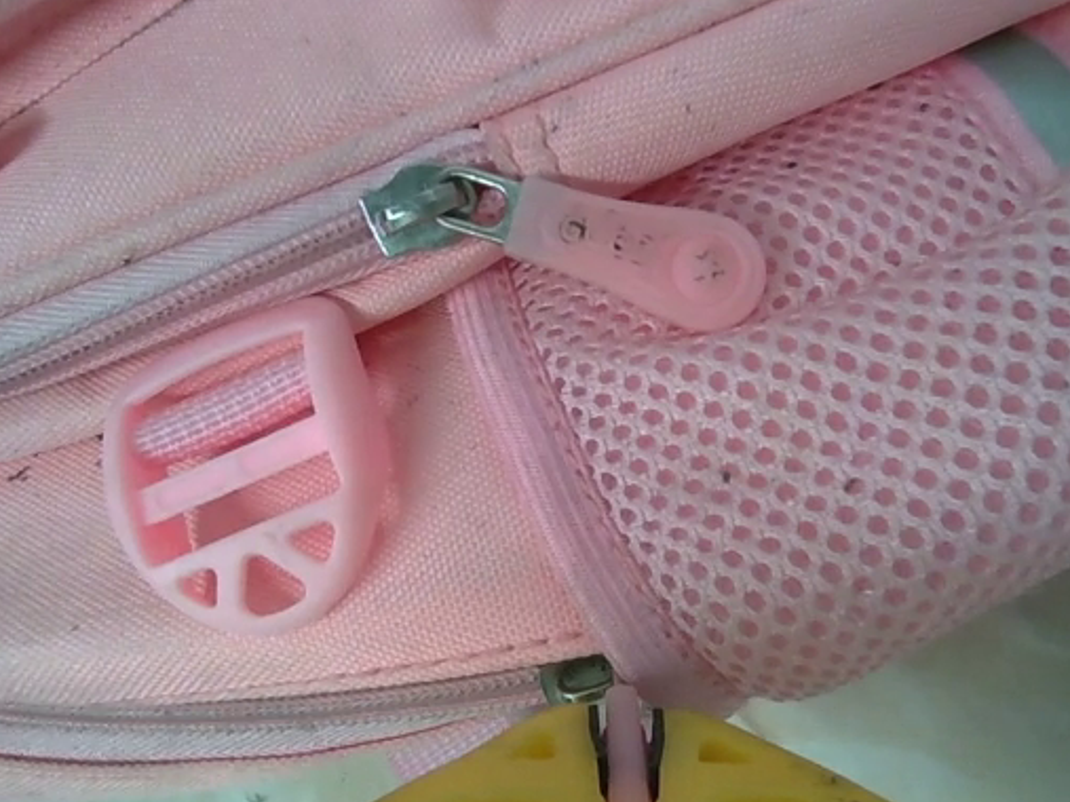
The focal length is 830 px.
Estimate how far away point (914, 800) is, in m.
0.149
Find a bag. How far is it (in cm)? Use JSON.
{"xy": [581, 467], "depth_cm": 10.1}
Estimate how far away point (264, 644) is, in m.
0.115
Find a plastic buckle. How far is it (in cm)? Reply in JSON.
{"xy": [155, 499], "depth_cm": 10.7}
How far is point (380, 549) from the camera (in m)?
0.111
